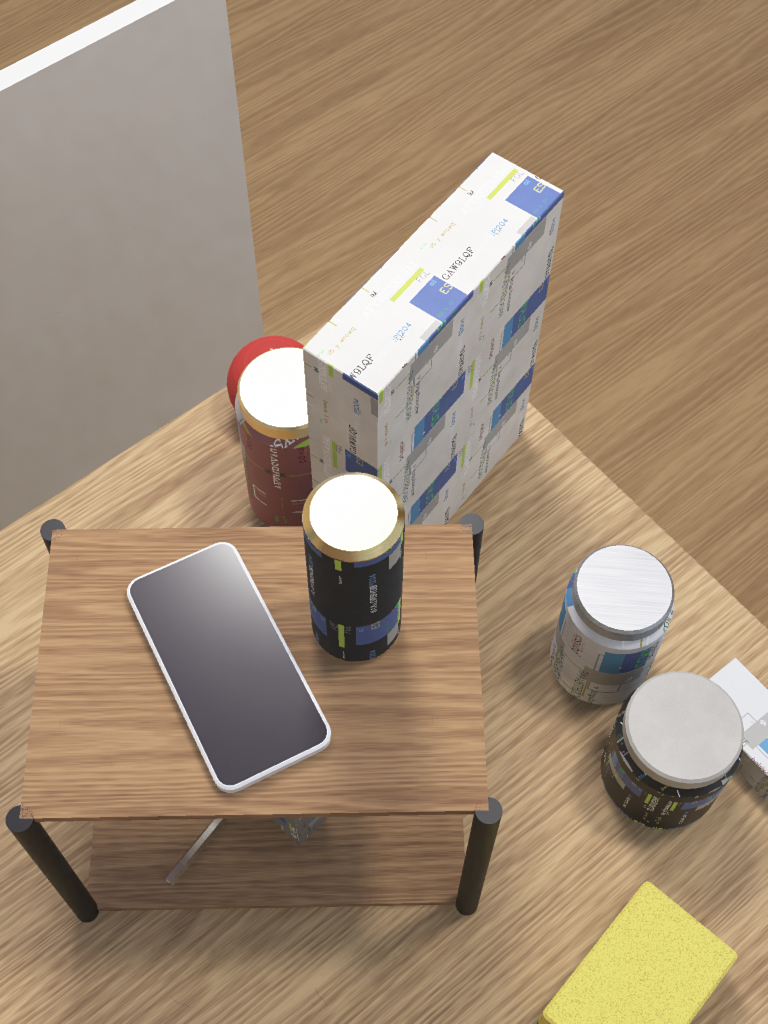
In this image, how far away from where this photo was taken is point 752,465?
78.63 inches

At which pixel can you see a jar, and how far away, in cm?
(672,750), 89.7 cm

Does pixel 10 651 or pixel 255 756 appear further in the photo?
pixel 10 651

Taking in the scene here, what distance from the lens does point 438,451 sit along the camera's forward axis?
0.97m

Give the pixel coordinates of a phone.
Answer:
(228, 667)

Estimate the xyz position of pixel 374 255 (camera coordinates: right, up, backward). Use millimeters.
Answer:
(-15, 410, -2189)

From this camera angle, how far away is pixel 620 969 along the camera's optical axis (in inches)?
34.82

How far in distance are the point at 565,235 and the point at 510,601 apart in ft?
4.20

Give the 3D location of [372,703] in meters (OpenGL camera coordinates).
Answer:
(-0.007, -0.111, -0.793)

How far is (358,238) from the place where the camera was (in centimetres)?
220.7

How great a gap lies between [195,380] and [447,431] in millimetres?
693

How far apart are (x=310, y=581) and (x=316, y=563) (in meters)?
0.04

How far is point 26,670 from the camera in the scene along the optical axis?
102.7 cm

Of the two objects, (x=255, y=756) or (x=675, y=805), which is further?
(x=675, y=805)

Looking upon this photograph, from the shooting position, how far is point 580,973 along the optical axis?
0.88m

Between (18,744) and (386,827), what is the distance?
0.904 ft

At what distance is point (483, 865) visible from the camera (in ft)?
2.73

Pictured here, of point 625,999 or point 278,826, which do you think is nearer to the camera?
point 625,999

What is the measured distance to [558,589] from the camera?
3.491ft
